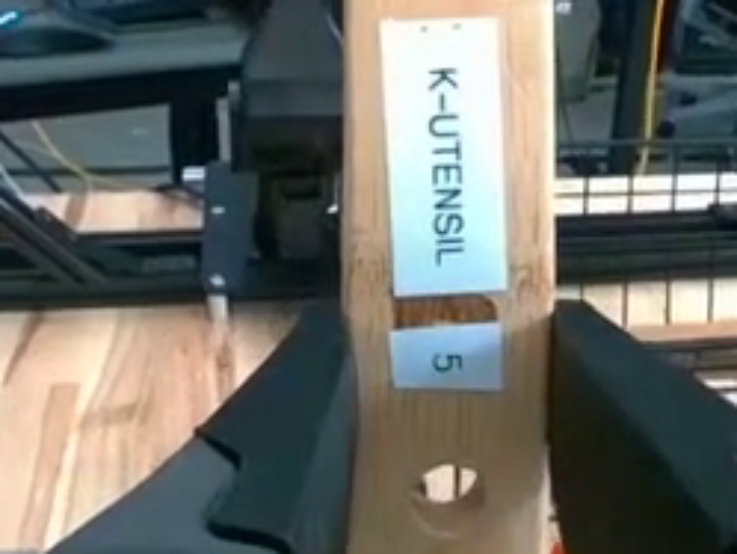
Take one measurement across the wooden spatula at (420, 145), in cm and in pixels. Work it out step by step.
True span ≈ 2.1 cm
Edge pixels: (347, 145), (552, 145)
Apparent span = 552 − 347 = 205 px
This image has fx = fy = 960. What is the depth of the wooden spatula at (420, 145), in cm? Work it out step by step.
Depth = focal length × true span / apparent span = 960 × 2.1 / 205 = 9.8 cm
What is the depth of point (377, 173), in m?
0.100
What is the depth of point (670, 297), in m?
0.653
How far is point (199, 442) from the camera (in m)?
0.072
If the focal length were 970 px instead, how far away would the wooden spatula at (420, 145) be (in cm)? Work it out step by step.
Depth = focal length × true span / apparent span = 970 × 2.1 / 205 = 9.9 cm
